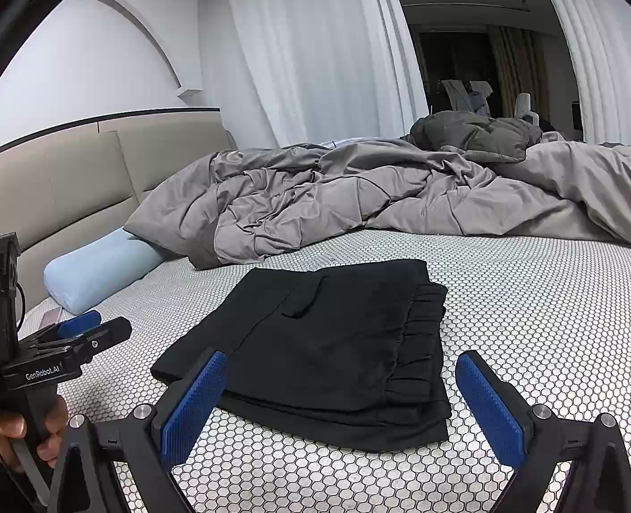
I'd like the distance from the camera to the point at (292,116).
about 69.2 inches
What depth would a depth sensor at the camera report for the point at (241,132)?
about 77.0 inches
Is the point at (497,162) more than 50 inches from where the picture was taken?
no
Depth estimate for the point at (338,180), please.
about 29.7 inches
